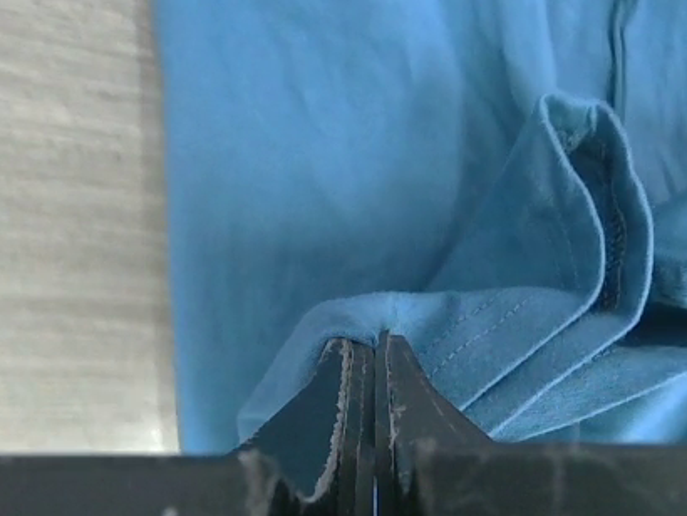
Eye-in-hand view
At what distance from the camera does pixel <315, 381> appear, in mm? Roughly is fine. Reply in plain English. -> Pixel <315, 381> sits about 110 mm away.
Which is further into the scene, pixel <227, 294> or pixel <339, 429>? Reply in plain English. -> Pixel <227, 294> is more distant.
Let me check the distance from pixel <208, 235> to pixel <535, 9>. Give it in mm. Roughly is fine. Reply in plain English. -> Somewhere around 123 mm.
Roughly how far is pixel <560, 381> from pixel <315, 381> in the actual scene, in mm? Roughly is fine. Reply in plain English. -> The distance is about 88 mm.
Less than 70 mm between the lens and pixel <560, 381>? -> no
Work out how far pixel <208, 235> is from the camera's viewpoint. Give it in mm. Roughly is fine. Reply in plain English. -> 192 mm, roughly.
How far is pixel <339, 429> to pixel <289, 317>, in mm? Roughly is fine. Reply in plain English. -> I get 114 mm.
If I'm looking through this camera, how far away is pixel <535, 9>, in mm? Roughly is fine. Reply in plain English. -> Pixel <535, 9> sits about 205 mm away.
